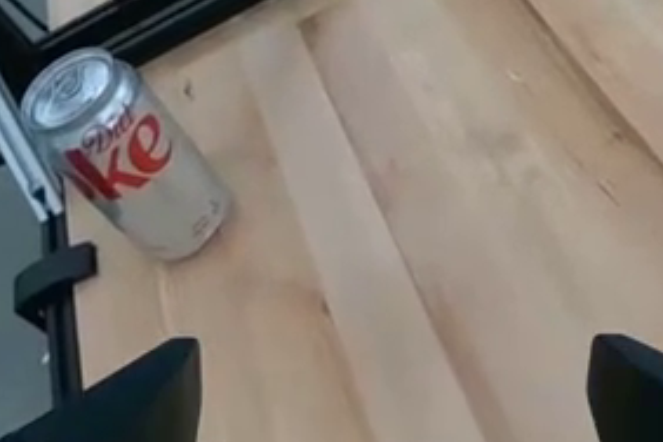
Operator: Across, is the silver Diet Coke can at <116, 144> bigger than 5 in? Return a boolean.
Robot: False
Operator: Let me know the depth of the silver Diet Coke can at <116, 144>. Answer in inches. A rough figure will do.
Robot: Estimated at 15 in.
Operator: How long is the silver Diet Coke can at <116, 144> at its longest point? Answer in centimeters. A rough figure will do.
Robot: around 13 cm
